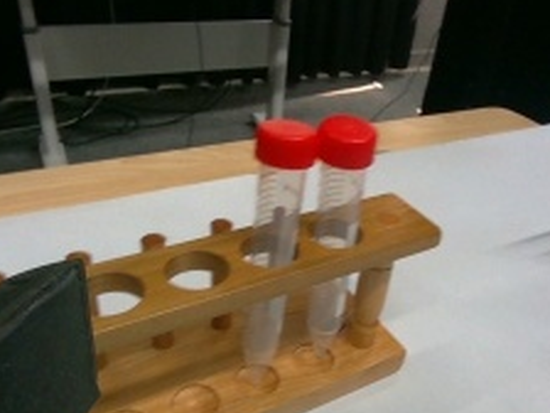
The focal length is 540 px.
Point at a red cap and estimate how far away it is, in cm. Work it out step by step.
Pixel: (286, 138)
Opposite edges: (256, 143), (317, 143)
Size in pixels = 317 - 256 = 61 px
Actual size ≈ 2.0 cm
Distance = focal length * actual size / size in pixels = 540 * 2.0 / 61 = 17.7 cm
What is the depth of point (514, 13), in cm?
134.4
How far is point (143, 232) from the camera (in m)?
0.35
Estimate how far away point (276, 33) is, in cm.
169.1
